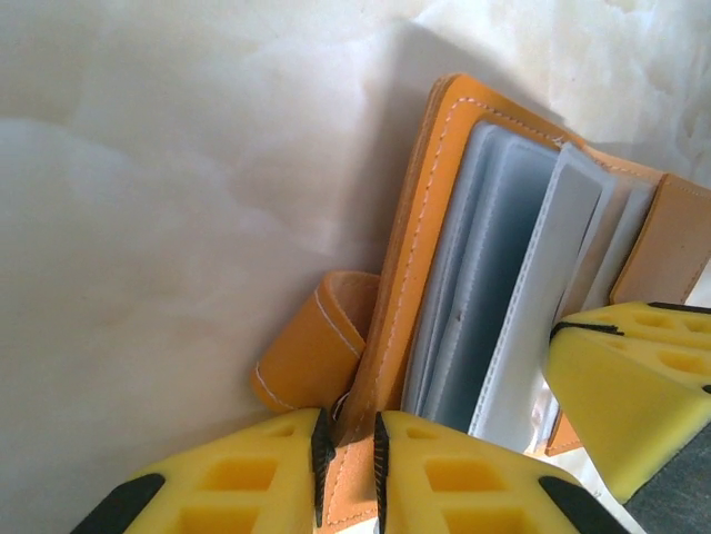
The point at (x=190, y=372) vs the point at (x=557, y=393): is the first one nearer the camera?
Yes

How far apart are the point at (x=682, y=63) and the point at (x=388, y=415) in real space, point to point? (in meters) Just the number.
0.148

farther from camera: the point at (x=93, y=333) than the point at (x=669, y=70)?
No

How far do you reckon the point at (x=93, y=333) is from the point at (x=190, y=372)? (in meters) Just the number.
0.017

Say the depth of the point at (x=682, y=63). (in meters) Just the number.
0.139

